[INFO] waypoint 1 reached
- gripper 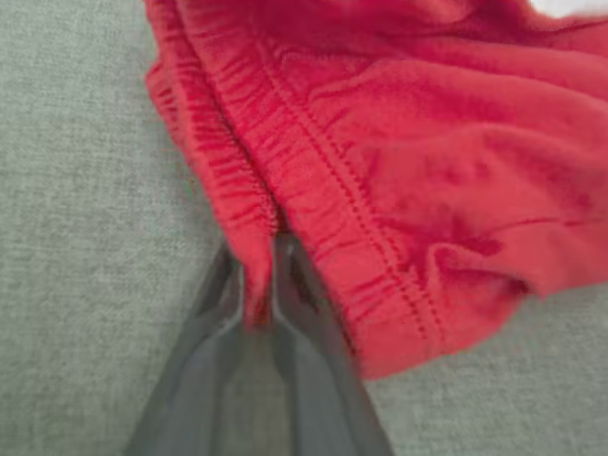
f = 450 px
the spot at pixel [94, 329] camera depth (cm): 8
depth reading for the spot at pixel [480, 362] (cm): 11
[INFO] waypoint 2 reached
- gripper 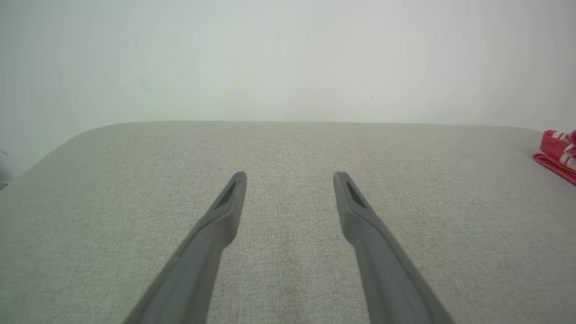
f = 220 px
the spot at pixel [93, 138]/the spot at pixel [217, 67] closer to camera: spot at pixel [93, 138]
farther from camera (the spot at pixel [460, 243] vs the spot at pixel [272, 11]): spot at pixel [272, 11]
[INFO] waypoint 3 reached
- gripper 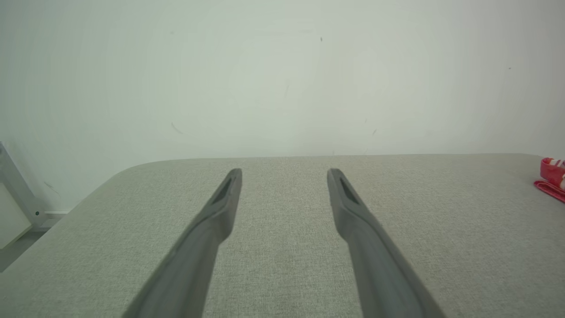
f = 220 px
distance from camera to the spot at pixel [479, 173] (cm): 39
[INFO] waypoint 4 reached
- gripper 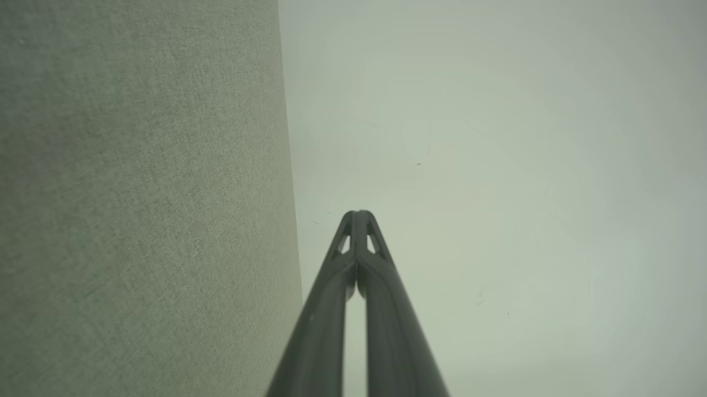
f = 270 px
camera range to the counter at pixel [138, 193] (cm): 11
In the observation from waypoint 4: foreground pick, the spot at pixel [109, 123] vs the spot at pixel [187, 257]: spot at pixel [109, 123]
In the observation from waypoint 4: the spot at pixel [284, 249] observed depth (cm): 30
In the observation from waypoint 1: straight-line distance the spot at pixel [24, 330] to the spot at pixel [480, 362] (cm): 10
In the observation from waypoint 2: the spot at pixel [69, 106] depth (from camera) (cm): 51
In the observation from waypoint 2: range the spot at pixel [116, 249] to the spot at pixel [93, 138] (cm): 25
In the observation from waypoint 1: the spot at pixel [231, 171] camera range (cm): 9
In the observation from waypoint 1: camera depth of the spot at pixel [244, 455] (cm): 8
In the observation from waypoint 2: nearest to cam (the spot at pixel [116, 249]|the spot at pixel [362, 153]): spot at pixel [116, 249]
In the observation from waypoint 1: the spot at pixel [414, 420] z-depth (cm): 10
